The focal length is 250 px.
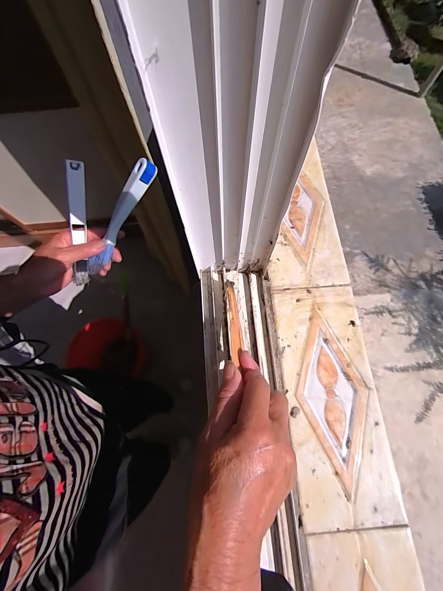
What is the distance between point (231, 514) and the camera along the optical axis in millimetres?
143

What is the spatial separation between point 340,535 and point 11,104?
44.44 inches

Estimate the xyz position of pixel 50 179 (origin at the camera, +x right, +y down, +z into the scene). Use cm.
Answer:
(-65.1, -44.3, 93.9)

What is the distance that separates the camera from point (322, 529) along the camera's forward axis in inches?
8.96

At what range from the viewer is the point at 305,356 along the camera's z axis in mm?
273

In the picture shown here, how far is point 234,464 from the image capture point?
0.495 feet

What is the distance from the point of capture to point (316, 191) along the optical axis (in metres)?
0.336

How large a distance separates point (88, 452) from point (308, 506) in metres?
0.236

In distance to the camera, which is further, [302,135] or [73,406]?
[73,406]

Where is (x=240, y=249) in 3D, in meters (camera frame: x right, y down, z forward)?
(0.019, -0.047, 0.253)

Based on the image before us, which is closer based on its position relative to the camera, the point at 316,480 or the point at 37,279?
the point at 316,480

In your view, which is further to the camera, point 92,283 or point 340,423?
point 92,283

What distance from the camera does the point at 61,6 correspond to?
326 millimetres

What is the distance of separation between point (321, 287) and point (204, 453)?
0.715 ft

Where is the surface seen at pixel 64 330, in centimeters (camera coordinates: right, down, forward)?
(-79.2, 17.8, 124.4)

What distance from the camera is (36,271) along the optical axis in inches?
12.40

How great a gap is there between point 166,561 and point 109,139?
1747 mm

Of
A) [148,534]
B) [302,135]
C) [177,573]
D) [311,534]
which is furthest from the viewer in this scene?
[148,534]

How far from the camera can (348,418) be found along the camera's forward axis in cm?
25.4

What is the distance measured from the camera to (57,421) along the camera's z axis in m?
0.272

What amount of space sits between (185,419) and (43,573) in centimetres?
97.0

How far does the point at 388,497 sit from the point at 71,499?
0.304 m

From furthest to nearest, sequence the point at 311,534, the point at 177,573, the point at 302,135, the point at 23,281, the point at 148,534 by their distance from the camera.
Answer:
the point at 148,534, the point at 177,573, the point at 23,281, the point at 311,534, the point at 302,135
